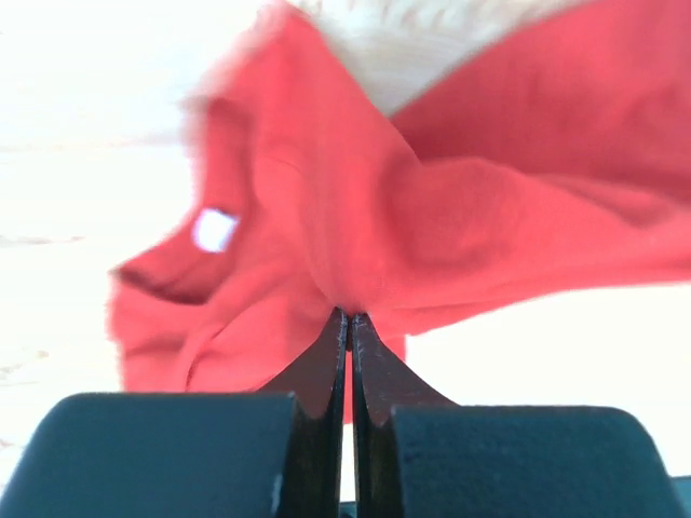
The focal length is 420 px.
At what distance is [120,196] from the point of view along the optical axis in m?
0.275

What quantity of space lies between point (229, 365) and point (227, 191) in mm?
115

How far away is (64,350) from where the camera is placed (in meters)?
0.307

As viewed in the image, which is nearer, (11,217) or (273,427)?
(273,427)

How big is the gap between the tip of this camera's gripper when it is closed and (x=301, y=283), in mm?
125

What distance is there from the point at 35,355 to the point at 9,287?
0.178 feet

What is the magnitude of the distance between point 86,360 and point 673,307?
1.467 feet

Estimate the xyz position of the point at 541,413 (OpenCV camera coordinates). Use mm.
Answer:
(15, 12, 32)

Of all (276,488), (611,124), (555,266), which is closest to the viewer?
(276,488)

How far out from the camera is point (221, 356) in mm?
281

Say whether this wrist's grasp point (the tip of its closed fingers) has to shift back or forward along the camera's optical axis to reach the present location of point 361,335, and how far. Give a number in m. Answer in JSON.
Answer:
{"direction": "back", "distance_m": 0.034}

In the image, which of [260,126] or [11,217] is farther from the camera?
[11,217]

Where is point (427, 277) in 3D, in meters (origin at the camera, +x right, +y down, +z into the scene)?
(0.038, 0.008, 0.216)

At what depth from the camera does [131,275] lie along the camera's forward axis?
11.38 inches

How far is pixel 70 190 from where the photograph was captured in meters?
0.272

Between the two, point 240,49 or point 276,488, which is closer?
point 276,488

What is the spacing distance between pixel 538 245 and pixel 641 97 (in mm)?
132

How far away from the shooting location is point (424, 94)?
26.4cm

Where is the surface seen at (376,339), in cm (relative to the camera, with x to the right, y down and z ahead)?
(0.6, 2.1, 11.2)

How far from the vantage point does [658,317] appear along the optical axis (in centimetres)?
32.4

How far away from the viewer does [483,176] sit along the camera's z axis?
0.228 m

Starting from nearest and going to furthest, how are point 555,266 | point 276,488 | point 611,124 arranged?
point 276,488
point 555,266
point 611,124

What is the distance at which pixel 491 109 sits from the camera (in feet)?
0.876

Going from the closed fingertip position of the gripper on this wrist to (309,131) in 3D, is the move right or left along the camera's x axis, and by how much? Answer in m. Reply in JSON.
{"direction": "left", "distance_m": 0.023}

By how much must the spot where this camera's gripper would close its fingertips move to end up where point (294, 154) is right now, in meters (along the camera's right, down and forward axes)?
(-0.032, -0.081, 0.090)

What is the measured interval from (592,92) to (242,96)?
0.725 ft

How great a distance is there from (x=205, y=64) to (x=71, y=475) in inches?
10.64
